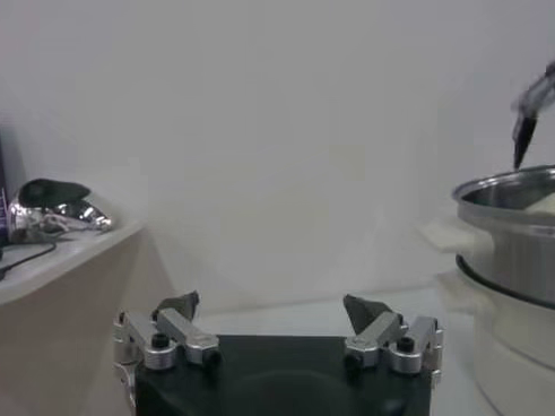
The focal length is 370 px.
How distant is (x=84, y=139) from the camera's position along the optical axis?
72.0 centimetres

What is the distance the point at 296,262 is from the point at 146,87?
0.441 meters

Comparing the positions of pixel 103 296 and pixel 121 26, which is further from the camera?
pixel 103 296

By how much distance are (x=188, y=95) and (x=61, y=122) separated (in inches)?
10.55

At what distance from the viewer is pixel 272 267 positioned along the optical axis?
72.5 centimetres

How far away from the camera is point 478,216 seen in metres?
0.348

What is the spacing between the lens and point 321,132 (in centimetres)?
68.4

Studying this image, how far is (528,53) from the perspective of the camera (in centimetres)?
63.6

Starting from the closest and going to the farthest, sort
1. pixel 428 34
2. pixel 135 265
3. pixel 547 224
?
pixel 547 224
pixel 428 34
pixel 135 265

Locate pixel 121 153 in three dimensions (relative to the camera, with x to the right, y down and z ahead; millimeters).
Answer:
(-308, -108, 717)

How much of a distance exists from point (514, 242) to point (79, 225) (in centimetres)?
65.0

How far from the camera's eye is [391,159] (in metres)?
0.682

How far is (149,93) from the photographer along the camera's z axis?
69.8cm

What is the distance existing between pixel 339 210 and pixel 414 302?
203 mm

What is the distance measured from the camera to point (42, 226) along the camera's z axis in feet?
2.127

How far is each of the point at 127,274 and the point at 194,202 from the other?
0.212 metres

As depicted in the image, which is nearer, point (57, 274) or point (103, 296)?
point (57, 274)

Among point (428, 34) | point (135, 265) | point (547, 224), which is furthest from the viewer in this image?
point (135, 265)

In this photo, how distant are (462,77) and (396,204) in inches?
9.57

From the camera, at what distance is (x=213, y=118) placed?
69.5cm

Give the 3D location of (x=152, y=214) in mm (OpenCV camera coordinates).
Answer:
(-251, 12, 729)

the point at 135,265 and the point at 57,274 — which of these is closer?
the point at 57,274

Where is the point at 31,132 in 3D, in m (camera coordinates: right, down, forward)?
(-0.502, -0.153, 0.727)
